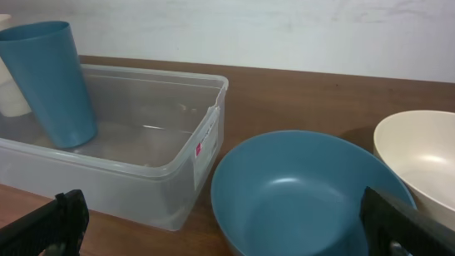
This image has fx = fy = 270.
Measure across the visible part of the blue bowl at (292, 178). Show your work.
Physical size ≈ 16.6 cm
Edges: (211, 193), (409, 193)
Size in pixels = 409 - 211 = 198 px
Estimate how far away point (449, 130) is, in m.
0.324
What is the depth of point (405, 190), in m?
0.221
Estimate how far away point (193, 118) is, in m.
0.403
